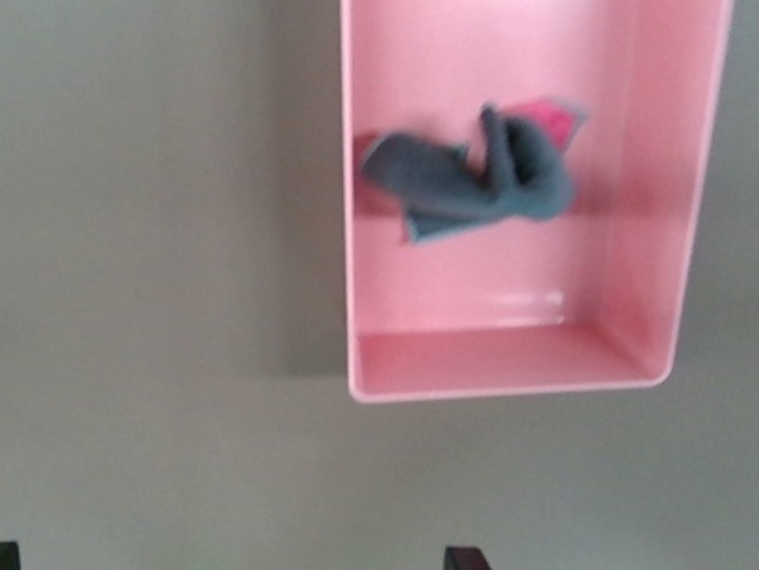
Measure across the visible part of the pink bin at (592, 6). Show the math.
Physical span ≈ 25.1 cm
Edge pixels: (345, 154), (707, 147)
Span in the image = √((707 - 345)² + (154 - 147)²) = 362 px
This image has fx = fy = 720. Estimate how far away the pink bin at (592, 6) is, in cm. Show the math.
Distance = focal length · physical span / span in the image = 720 · 25.1 / 362 = 49.9 cm
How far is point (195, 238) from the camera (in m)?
0.586
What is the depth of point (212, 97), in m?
0.548
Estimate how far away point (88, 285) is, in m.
0.598
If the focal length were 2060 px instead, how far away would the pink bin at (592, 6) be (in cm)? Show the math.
Distance = focal length · physical span / span in the image = 2060 · 25.1 / 362 = 142.8 cm
